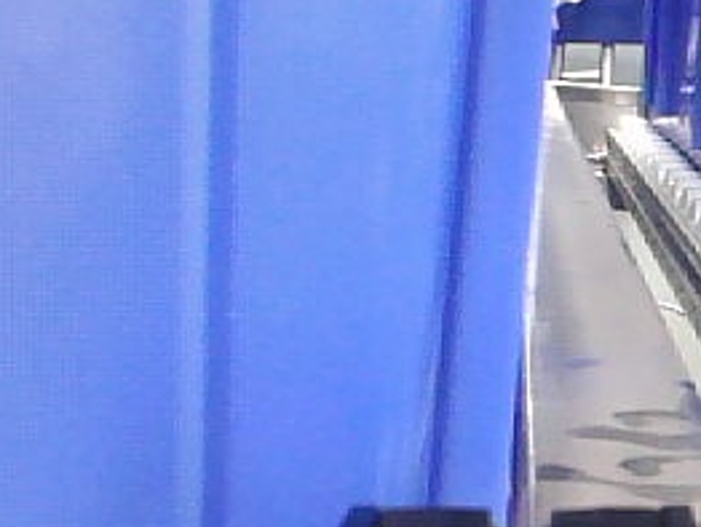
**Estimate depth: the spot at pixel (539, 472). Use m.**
Roughly 0.311 meters from the viewpoint.

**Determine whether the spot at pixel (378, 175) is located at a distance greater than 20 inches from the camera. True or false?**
False

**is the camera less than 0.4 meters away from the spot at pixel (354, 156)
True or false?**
True

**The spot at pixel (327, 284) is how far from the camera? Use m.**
0.200 meters, roughly.

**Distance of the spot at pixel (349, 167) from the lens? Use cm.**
Approximately 19.5 centimeters.

